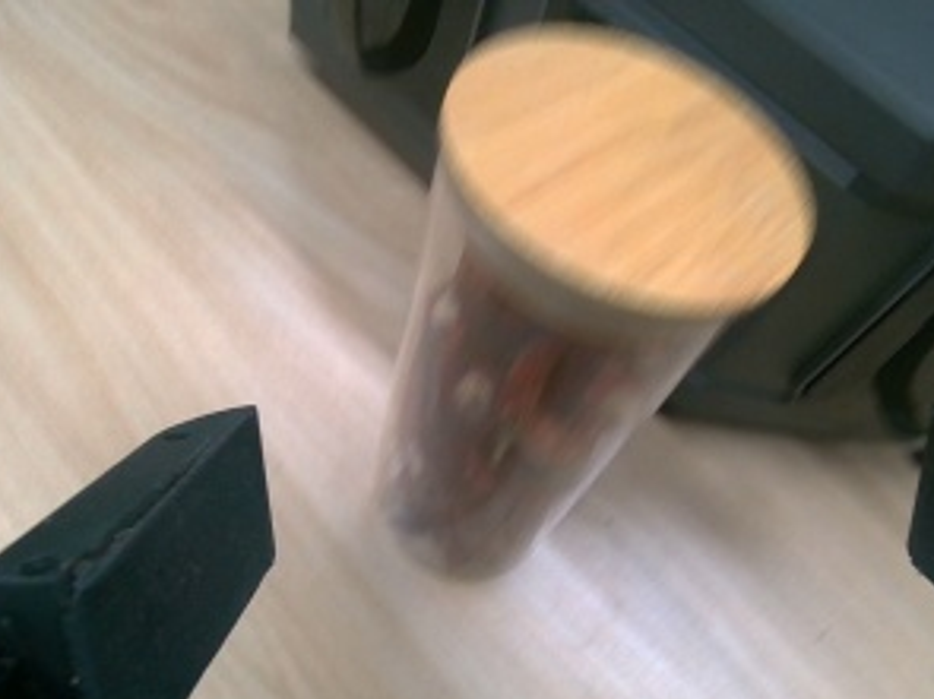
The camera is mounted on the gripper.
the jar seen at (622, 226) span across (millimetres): 66
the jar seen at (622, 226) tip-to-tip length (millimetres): 115
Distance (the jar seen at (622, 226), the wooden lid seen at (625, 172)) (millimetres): 14
